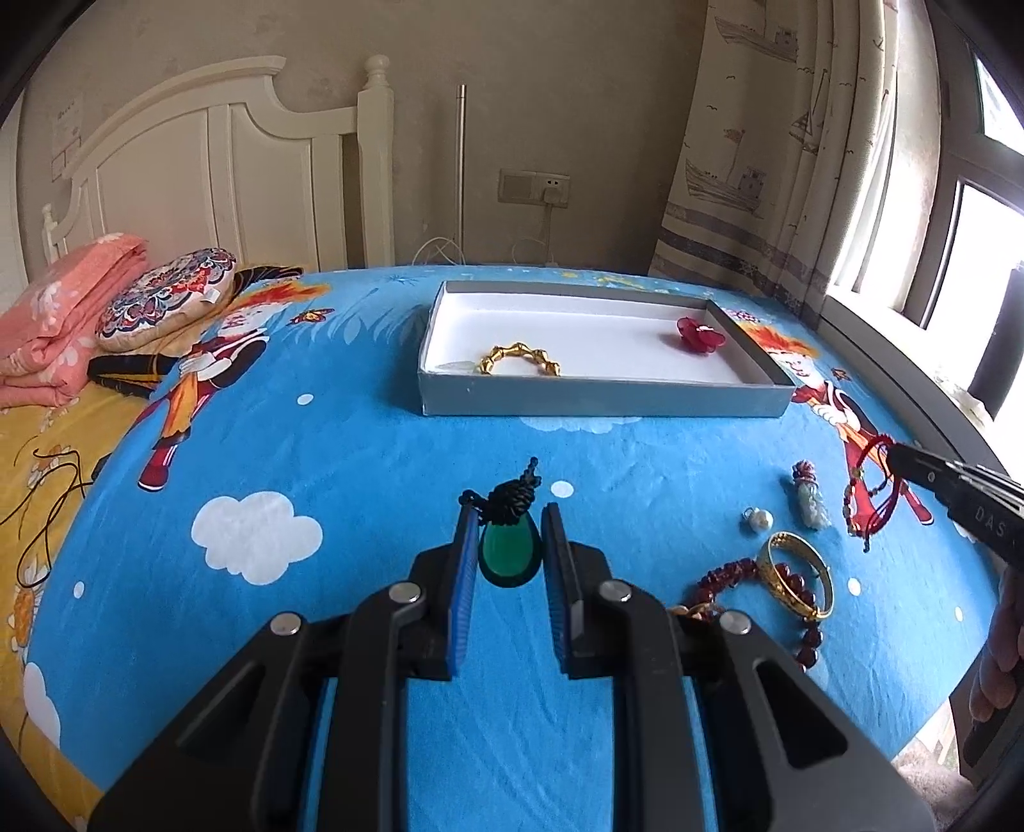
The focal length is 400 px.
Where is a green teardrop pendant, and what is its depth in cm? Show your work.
Pixel: (510, 550)
Endpoints: (501, 525), (520, 585)
Span in pixels = √((520 − 501)² + (585 − 525)²) = 63 px
Physical span ≈ 1.8 cm
Depth = focal length × physical span ÷ span in pixels = 400 × 1.8 ÷ 63 = 11.4 cm
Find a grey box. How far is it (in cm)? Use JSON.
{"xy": [460, 391], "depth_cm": 24.6}
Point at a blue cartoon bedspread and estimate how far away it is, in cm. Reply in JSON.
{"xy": [286, 475], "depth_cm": 21.0}
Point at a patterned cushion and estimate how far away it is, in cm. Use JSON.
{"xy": [204, 278], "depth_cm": 56.2}
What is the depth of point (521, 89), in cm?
69.6
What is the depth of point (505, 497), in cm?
11.8
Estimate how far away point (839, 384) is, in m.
0.35
